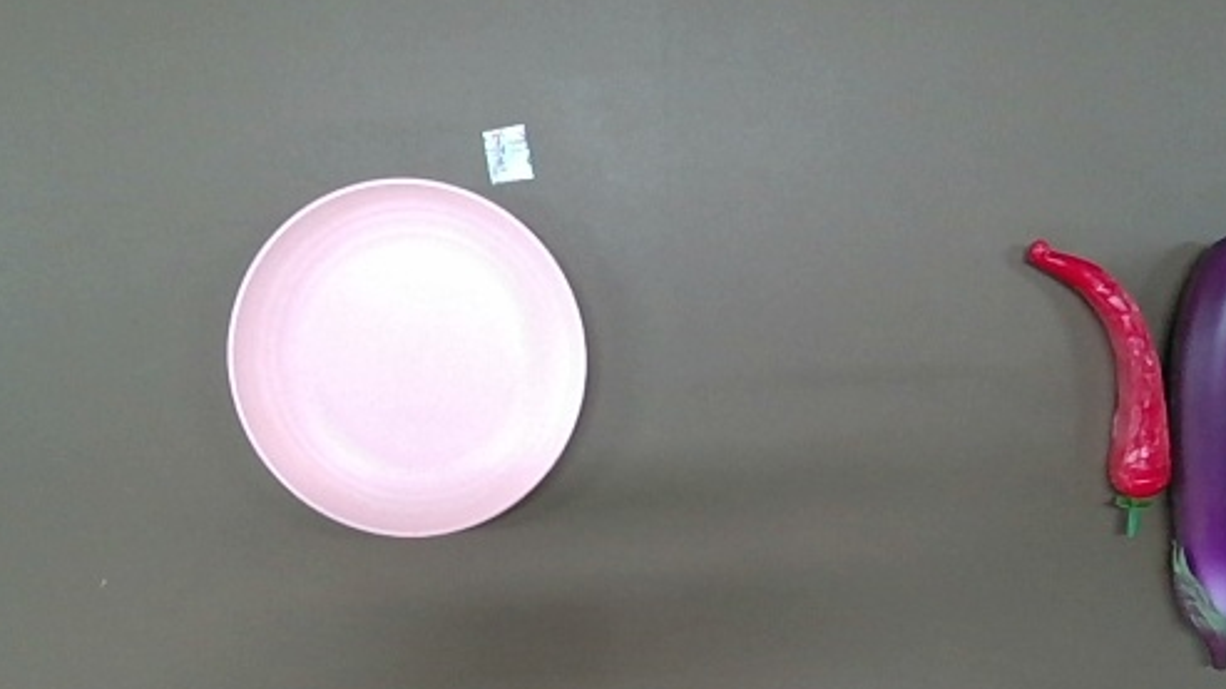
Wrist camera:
Which side of centre would the pink plate near (404,346) appear on in a copy of this photo wrongly mirrored left-to-right twice, right or left?
=> left
After a left-right flip of the image, is the eggplant to the left or right of the small white tag near (511,165)?
=> left
Which way would you flick the small white tag near (511,165), left or right from the camera's view, to shrink its gap to the red chili pepper near (1140,434)?
=> right
